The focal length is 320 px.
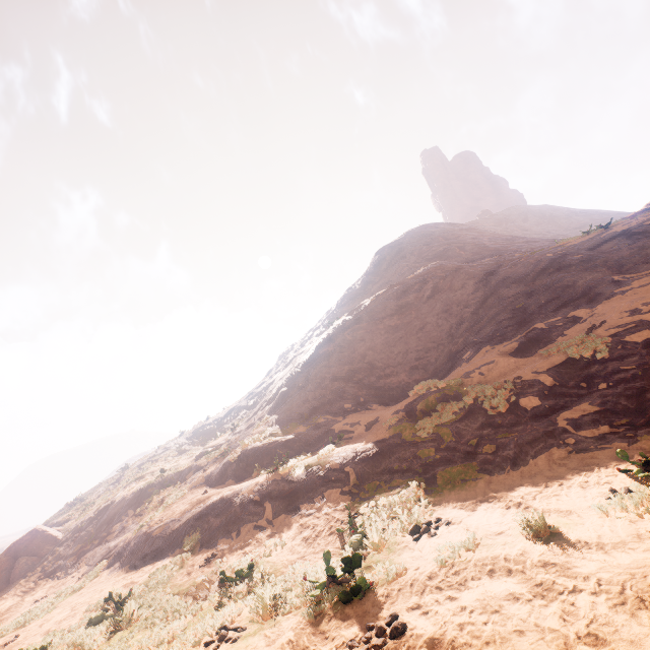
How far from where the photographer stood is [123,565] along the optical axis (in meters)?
13.0

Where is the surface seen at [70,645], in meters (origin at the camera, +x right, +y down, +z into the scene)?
(-6.10, 7.68, 7.79)

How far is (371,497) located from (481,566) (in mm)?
4327

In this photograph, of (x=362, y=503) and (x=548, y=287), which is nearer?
(x=362, y=503)

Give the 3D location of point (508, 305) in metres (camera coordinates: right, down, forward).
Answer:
(8.52, -0.92, 15.11)

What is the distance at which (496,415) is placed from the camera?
879 cm

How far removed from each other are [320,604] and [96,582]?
43.3ft

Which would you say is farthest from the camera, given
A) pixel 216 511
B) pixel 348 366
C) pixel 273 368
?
pixel 273 368

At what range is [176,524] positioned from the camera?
12.9m

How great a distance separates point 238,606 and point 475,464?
5.98m

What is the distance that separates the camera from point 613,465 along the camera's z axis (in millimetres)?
5801

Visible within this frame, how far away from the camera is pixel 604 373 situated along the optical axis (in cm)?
790

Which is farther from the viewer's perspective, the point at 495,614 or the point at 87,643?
the point at 87,643

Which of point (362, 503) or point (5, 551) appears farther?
point (5, 551)

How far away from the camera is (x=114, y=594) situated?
33.4 feet

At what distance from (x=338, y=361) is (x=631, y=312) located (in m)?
13.2

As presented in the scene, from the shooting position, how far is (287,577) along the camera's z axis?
6586 millimetres

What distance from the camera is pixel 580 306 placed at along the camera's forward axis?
38.9ft

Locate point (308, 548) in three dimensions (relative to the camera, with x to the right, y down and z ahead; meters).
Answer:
(-0.40, 5.31, 7.70)

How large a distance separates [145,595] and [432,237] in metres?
37.3

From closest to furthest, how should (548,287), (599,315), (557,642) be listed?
(557,642), (599,315), (548,287)

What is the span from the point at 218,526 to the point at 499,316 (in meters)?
14.2

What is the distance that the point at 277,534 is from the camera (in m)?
8.99
